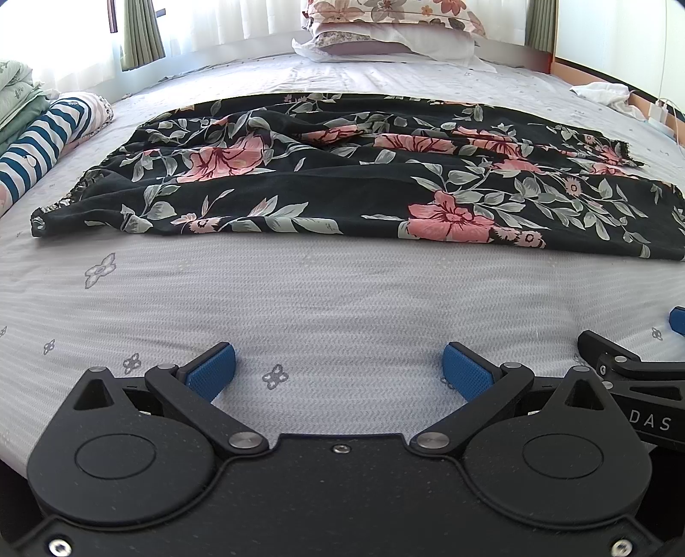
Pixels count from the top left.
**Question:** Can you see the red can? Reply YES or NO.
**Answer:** NO

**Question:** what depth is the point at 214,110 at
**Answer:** 45.8cm

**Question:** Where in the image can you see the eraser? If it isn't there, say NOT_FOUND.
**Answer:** NOT_FOUND

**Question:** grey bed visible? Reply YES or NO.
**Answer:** YES

